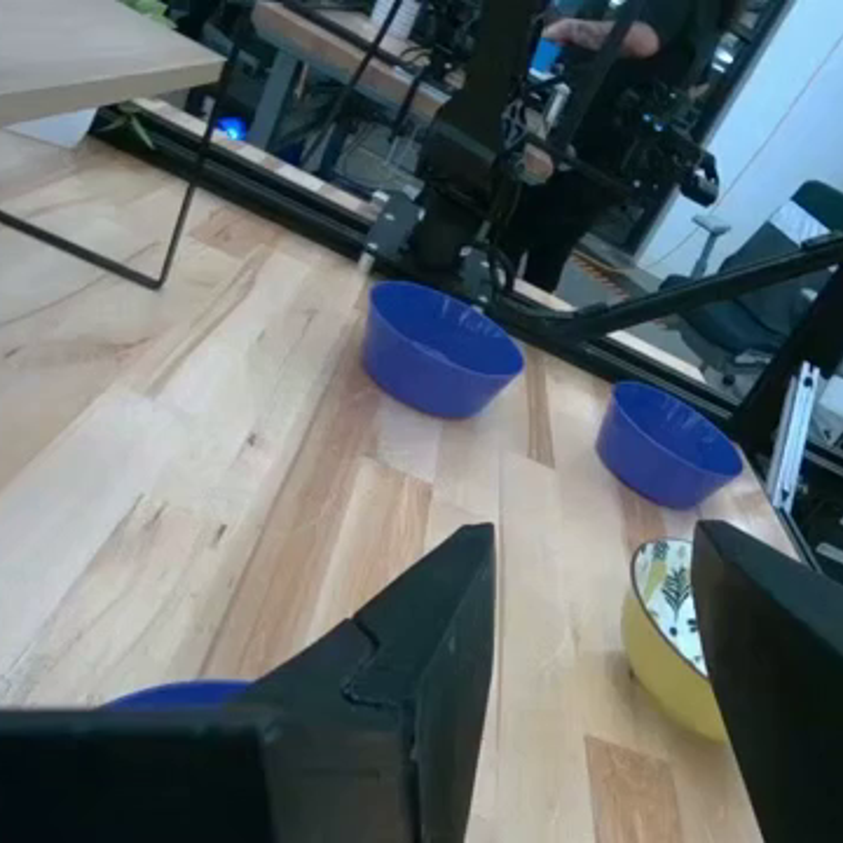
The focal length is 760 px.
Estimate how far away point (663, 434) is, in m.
0.64
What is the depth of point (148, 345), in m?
0.43
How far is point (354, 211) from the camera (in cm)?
73.9
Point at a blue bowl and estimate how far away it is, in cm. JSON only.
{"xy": [425, 354], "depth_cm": 49.0}
